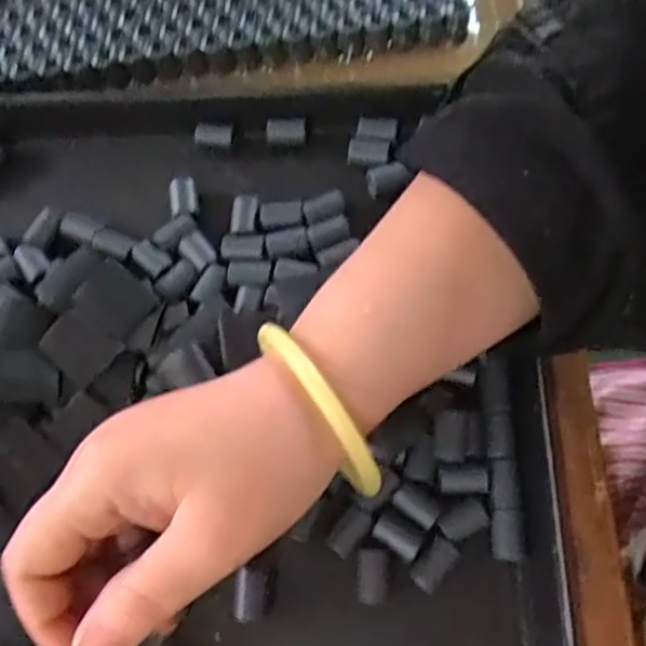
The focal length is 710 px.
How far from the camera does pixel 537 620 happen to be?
27.6 centimetres

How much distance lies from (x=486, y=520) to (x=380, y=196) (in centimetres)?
16.4

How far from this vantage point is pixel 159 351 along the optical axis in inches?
12.44

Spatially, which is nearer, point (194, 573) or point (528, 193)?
point (194, 573)

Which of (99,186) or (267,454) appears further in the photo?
(99,186)

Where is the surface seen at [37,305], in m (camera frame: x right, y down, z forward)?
(-0.131, -0.008, 0.325)

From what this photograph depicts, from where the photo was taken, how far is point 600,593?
300 mm

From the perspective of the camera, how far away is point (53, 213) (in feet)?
1.161

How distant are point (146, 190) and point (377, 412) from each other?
0.197m

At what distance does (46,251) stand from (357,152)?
16.0 cm

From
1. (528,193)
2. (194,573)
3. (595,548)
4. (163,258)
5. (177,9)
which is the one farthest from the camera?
(177,9)

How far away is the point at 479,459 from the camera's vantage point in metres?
0.294

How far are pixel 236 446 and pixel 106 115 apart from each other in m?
0.230

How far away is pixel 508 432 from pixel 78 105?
27.0cm

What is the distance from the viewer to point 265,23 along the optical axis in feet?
1.222

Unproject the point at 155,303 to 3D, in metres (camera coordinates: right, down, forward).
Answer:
(-0.076, -0.009, 0.320)

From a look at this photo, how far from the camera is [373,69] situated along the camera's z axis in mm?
386

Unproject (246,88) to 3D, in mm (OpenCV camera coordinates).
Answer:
(-42, -129, 390)

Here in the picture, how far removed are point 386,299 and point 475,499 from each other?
10.4cm

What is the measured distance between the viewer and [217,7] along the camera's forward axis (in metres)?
0.380

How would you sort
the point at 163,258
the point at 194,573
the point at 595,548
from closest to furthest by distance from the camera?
1. the point at 194,573
2. the point at 595,548
3. the point at 163,258

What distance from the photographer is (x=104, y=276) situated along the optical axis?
32.4 cm

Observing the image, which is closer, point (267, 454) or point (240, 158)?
point (267, 454)
